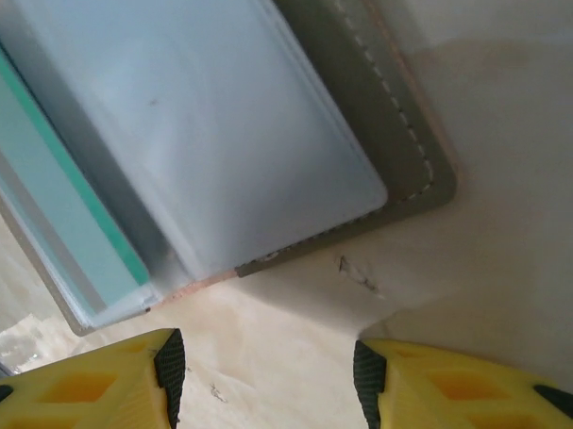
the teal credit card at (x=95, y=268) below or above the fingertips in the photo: above
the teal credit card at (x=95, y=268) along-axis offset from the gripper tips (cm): 2.5
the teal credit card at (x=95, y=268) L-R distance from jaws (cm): left by 5.4
